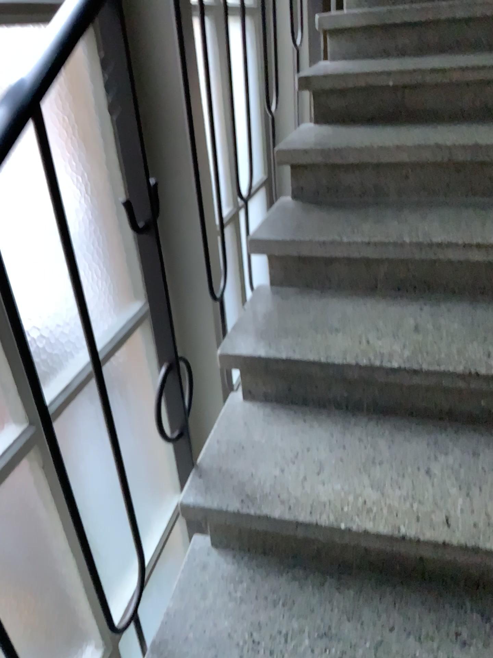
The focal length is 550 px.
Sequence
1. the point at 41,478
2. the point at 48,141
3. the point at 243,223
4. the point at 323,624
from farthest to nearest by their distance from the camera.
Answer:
the point at 243,223, the point at 48,141, the point at 41,478, the point at 323,624

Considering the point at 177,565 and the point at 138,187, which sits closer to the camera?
the point at 138,187

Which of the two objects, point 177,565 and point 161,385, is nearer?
point 161,385

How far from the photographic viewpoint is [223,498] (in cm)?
111

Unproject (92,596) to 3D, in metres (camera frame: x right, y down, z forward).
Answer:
(-0.27, 0.48, 0.96)

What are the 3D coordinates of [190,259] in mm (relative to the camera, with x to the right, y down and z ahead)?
(-185, -208, 1843)

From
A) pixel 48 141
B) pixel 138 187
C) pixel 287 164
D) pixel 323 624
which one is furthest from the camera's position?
pixel 287 164

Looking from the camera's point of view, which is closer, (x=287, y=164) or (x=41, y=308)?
(x=41, y=308)

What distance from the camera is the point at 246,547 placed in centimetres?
118

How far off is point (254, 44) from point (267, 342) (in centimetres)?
216

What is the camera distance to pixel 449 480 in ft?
3.58

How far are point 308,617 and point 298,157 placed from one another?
1216 millimetres

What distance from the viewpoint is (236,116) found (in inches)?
111

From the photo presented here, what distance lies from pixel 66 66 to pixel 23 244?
2.00 ft

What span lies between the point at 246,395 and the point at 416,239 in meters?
0.59

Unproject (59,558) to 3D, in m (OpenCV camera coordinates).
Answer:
(-0.47, 0.59, 1.39)

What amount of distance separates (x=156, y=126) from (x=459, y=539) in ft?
4.34

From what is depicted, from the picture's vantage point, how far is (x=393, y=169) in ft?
5.29

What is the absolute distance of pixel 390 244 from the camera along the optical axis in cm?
143

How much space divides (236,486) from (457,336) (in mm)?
592

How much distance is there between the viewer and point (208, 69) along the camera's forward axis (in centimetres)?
215

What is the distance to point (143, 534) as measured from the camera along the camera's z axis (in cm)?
199

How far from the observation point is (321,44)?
2074 mm
